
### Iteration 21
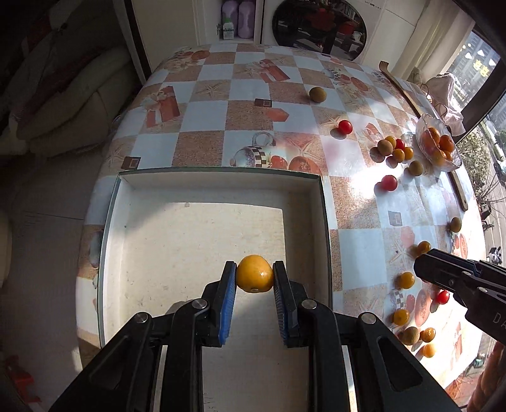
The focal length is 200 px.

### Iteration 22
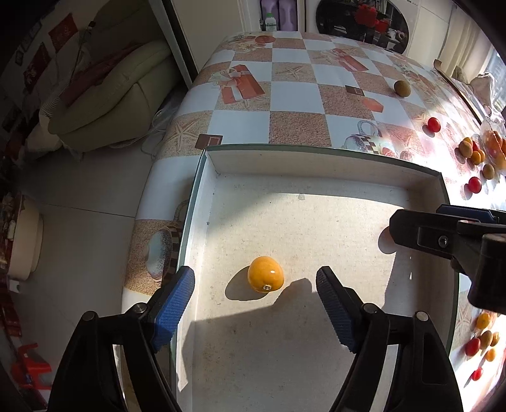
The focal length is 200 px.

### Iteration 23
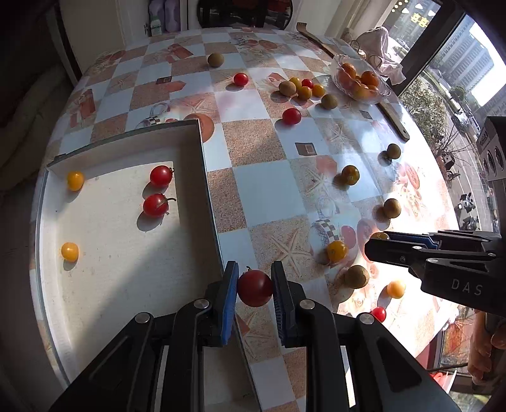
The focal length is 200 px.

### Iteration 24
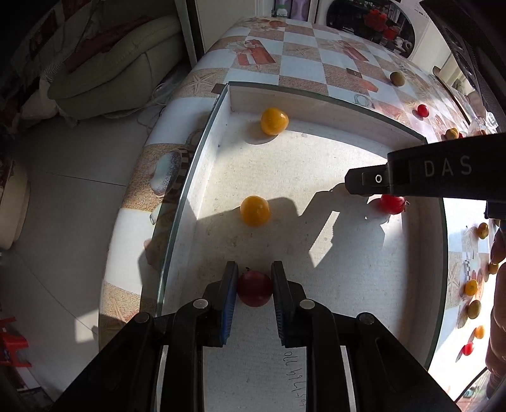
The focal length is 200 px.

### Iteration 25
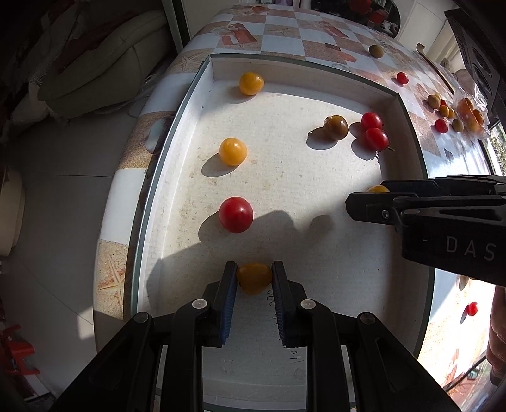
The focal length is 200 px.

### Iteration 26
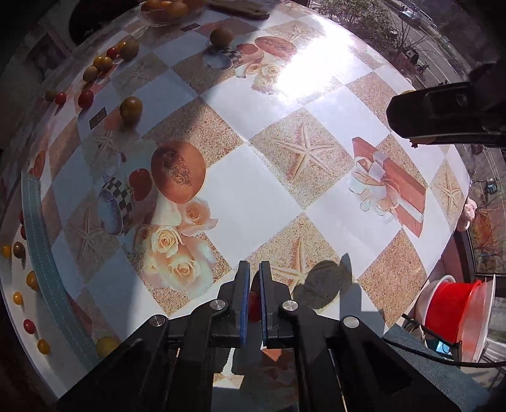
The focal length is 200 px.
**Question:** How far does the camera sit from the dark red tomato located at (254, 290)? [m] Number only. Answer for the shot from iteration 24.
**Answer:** 0.107

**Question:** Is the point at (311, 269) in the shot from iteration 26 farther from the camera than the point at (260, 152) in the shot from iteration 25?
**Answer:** no

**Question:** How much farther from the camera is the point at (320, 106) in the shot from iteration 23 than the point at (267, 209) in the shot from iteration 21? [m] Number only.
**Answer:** 0.056

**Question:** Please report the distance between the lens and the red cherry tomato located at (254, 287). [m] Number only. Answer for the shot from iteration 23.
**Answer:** 0.107

